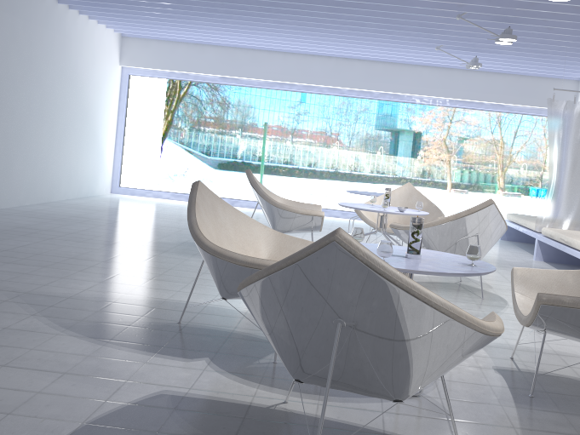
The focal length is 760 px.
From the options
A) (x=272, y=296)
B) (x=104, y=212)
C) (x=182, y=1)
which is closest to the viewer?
(x=272, y=296)

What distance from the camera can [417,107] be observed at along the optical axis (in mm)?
13109

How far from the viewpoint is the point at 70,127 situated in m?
10.1

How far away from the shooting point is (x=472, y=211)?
5617 mm

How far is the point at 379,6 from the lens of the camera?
7520 mm

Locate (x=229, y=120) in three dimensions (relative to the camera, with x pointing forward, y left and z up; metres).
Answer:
(13.44, 1.07, 1.73)

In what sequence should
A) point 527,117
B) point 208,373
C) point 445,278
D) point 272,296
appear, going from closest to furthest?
1. point 272,296
2. point 208,373
3. point 445,278
4. point 527,117

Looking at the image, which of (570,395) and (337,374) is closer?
(337,374)

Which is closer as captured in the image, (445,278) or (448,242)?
(448,242)

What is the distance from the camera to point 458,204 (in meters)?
13.2

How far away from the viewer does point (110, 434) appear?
2454mm

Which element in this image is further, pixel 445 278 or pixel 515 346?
pixel 445 278

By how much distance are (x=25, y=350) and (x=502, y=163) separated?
11.0 metres

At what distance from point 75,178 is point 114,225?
2.84 m

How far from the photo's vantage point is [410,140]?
13.2 m

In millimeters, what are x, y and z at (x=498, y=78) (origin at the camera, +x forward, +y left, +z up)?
(11217, -3144, 2091)

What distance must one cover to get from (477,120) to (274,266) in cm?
1141

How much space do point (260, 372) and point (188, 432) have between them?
0.77m

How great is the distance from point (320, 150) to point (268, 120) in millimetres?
1064

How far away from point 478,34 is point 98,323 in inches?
242

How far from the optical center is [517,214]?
1041cm

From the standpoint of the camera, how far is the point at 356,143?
13259mm

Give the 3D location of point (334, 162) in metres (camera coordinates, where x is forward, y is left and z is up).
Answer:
(13.32, -0.79, 0.98)
